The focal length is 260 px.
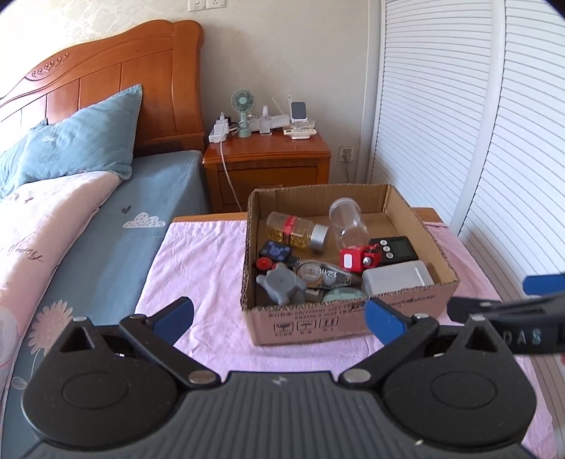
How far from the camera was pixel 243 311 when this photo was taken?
24.1cm

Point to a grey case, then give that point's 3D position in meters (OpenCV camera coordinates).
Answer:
(396, 282), at (0.137, 0.054, 0.284)

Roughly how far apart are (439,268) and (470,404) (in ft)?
0.982

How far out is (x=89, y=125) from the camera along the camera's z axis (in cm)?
74.7

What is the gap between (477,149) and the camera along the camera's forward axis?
50.2cm

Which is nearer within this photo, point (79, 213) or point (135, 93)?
point (79, 213)

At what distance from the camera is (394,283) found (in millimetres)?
284

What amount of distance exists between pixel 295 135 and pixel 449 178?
2.011ft

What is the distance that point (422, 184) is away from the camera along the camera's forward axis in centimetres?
86.7

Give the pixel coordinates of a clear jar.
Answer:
[348,222]

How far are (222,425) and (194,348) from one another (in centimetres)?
27.5

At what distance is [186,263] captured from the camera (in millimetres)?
397

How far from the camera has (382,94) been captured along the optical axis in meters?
1.053

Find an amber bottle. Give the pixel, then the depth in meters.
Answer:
[297,231], 0.371 meters

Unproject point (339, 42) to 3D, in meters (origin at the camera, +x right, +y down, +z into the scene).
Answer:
(0.285, -0.910, 0.961)

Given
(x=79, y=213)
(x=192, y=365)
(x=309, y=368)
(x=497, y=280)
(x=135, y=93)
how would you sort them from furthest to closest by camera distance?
(x=135, y=93), (x=79, y=213), (x=497, y=280), (x=309, y=368), (x=192, y=365)

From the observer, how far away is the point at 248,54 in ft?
3.194

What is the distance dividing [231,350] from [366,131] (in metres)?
1.278

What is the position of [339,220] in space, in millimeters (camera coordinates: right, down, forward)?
(94, -25, 401)

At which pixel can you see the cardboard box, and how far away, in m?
[300, 325], 0.261 m

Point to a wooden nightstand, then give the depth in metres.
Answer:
[268,162], 0.920 metres

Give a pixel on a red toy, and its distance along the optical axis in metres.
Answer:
(358, 260), 0.318 metres

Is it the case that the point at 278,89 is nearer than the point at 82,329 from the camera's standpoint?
No
